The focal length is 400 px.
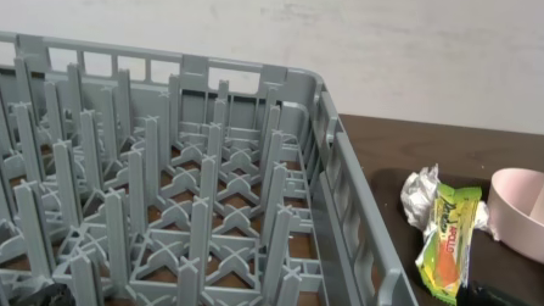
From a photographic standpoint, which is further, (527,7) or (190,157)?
(527,7)

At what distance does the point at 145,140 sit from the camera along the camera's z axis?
34.0cm

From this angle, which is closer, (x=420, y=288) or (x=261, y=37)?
(x=420, y=288)

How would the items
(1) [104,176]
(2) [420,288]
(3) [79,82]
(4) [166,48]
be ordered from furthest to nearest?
(4) [166,48] → (3) [79,82] → (1) [104,176] → (2) [420,288]

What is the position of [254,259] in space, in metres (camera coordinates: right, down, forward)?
(-0.014, 0.086, 0.320)

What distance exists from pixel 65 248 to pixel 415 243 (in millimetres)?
305

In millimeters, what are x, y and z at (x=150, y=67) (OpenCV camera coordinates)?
(-146, -102, 474)

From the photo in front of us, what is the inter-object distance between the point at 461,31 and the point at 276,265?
1.596 feet

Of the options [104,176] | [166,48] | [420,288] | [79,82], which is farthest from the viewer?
[166,48]

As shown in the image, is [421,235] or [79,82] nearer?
[421,235]

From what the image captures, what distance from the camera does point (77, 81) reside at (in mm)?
434

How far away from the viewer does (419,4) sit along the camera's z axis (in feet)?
1.84

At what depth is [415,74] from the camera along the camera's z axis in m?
0.61

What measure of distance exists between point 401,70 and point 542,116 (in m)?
0.27

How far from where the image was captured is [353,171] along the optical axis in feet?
0.93

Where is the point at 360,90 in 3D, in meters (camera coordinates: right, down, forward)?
(0.138, -0.096, 0.623)

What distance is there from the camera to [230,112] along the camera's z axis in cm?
50.4

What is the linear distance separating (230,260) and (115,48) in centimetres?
29.8

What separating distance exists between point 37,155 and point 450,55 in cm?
56.3

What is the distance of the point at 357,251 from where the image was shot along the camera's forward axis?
0.828 feet

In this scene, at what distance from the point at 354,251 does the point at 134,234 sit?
0.18 metres

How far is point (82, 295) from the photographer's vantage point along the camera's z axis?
211 mm

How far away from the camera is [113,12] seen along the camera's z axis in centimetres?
53.8
